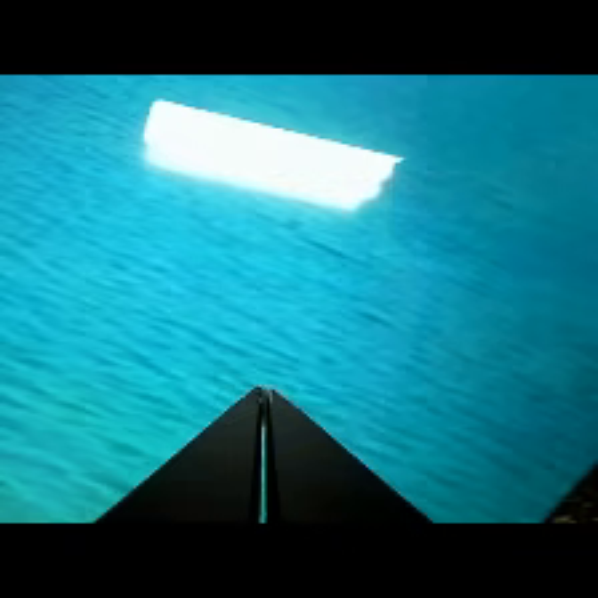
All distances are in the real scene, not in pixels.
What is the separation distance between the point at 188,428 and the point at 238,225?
12.9cm

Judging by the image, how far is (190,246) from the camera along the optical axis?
37.7 cm

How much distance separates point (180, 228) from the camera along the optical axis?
37.6 cm

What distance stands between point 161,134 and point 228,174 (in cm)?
4.7

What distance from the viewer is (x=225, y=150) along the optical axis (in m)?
0.381

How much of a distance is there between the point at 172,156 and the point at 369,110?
0.433ft

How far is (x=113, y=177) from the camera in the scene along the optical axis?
0.370 metres

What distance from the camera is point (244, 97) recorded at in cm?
38.6

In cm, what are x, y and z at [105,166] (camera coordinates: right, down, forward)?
(-9.3, -9.9, 36.9)

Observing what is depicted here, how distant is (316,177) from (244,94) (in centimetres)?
6.9

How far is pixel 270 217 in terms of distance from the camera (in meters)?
0.384

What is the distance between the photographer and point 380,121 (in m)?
0.398

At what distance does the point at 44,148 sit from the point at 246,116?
0.409 feet

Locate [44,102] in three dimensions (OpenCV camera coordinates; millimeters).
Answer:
(-129, -137, 368)

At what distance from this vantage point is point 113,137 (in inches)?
14.61

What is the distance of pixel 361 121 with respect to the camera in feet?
1.300

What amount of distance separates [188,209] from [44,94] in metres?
0.109

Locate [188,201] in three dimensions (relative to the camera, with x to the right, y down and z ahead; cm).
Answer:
(-4.4, -8.0, 37.7)
